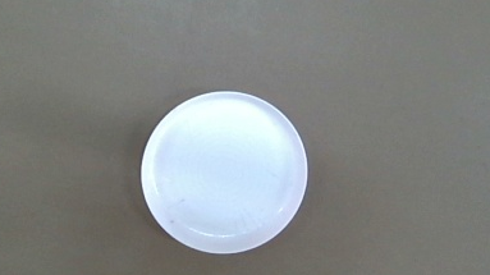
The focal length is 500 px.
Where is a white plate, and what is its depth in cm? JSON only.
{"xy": [224, 168], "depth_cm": 56.7}
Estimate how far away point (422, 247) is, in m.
0.599
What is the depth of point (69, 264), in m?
0.583
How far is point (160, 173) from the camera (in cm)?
56.2
